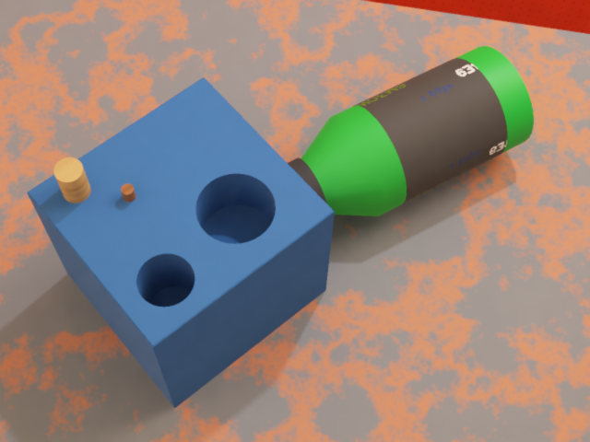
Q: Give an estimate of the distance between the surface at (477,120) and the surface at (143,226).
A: Approximately 16.0 centimeters.
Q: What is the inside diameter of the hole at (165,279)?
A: Approximately 2.2 centimeters.
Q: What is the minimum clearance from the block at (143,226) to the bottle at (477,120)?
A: Approximately 0.5 centimeters.
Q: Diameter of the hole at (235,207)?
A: Approximately 3.1 centimeters.
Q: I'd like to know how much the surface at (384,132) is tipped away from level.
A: Approximately 7°.
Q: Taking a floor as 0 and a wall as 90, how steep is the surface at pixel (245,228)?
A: Approximately 0°.
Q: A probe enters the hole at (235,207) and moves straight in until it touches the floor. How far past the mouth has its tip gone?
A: Approximately 2.6 centimeters.
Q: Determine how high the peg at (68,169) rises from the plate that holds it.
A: Approximately 1.6 centimeters.
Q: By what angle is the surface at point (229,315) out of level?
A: Approximately 90°.
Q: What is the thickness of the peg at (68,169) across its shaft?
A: Approximately 1.1 centimeters.
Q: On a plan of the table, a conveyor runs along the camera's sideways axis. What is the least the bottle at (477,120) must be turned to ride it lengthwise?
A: Approximately 30°.
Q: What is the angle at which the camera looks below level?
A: Approximately 63°.
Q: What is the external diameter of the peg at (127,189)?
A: Approximately 0.5 centimeters.
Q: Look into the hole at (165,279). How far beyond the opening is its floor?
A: Approximately 3.1 centimeters.
